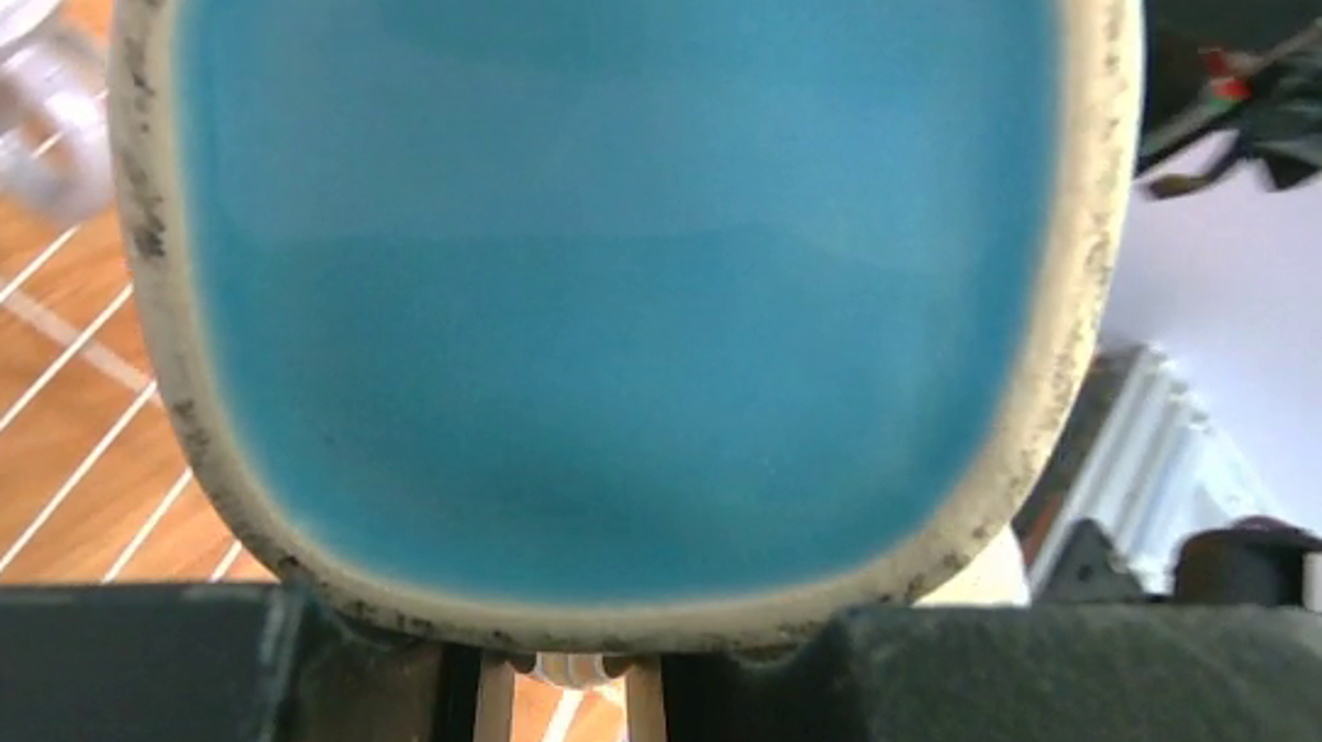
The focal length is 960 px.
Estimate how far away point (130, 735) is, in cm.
3.1
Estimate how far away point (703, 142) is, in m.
0.061
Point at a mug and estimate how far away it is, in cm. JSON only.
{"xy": [625, 108], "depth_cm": 6.1}
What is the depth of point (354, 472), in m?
0.065
